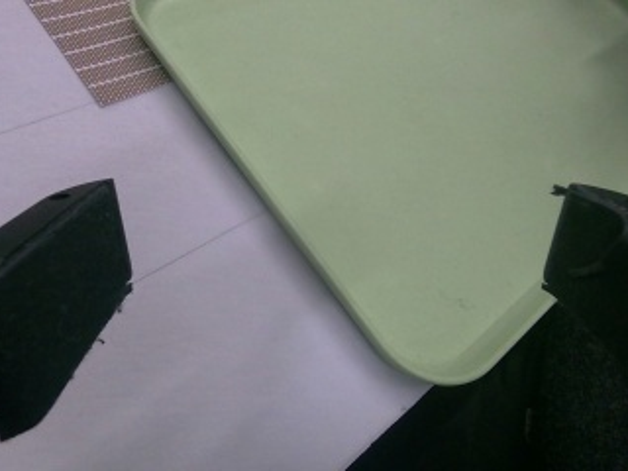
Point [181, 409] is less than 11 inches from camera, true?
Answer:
yep
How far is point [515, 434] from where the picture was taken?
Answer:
about 9.5 inches
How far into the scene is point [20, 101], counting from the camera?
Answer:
about 7.7 inches
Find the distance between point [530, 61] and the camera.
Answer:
about 11.8 inches
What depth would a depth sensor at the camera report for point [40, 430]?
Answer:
about 5.6 inches
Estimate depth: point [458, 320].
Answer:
about 7.7 inches
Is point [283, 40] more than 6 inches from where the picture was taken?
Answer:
yep
